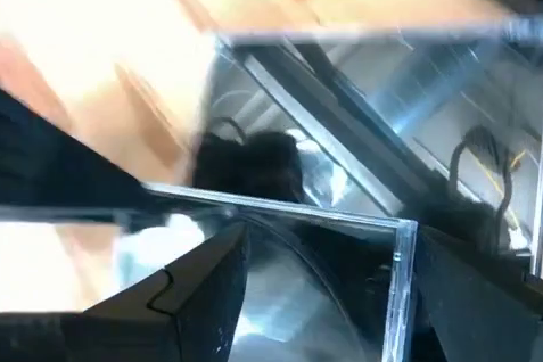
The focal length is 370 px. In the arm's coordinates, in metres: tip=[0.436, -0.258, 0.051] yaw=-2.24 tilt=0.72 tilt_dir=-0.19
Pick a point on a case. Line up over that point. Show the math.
Case: pixel (394, 255)
Where the gripper would land: (356, 250)
Error right in the image ≈ 0.013 m
Error up in the image ≈ -0.002 m
Image right, in the arm's axes = (cos(yaw), sin(yaw)) = (cos(-2.24), sin(-2.24)) = (-0.620, -0.784)
Image up, in the arm's axes = (-sin(yaw), cos(yaw)) = (0.784, -0.620)
Move = error right · image right + error up · image up = 0.013 · (-0.620, -0.784) + (-0.002) · (0.784, -0.620) = (-0.010, -0.009) m
New position = tip + move = (0.436, -0.258) + (-0.010, -0.009) = (0.426, -0.267) m
Distance to move = √((-0.010)² + (-0.009)²) = 0.013 m
Lined up before the move (within 0.02 m)? 0.013 < 0.02, so yes
